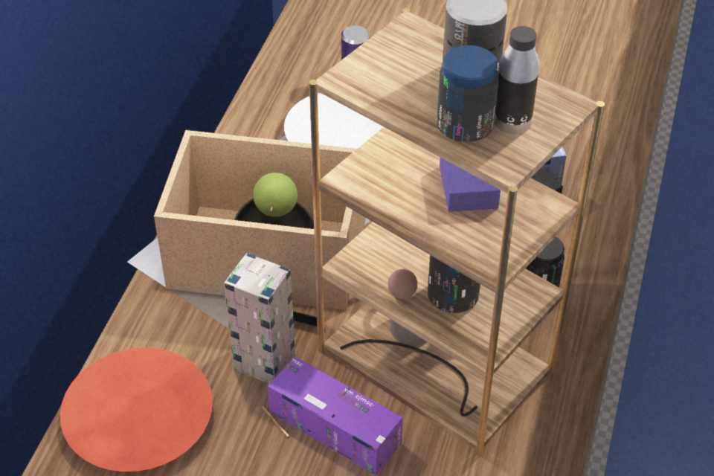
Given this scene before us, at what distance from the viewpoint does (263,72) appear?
2460mm

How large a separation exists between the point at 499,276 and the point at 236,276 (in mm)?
433

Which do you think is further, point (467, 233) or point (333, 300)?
point (333, 300)

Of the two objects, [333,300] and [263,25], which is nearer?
[333,300]

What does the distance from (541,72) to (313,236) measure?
29.40 inches

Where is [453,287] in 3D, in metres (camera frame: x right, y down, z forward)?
(0.133, 0.068, 1.755)

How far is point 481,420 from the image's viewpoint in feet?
5.899

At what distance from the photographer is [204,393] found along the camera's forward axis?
191.4cm

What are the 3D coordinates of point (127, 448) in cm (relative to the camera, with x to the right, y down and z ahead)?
(-33.7, 30.9, 186.3)

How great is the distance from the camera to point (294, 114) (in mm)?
2346

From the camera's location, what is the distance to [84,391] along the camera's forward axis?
1.922 m

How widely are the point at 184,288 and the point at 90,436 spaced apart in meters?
0.311

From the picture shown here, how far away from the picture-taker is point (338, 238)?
1928mm

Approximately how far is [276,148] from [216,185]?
0.489ft

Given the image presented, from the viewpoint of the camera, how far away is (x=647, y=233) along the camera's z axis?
1.807 metres

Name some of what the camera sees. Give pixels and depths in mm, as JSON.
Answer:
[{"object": "box", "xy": [335, 415], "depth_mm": 1828}, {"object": "ball", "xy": [402, 283], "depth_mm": 1788}]

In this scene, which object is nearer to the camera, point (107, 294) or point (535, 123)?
point (535, 123)

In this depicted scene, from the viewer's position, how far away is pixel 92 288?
2749 millimetres
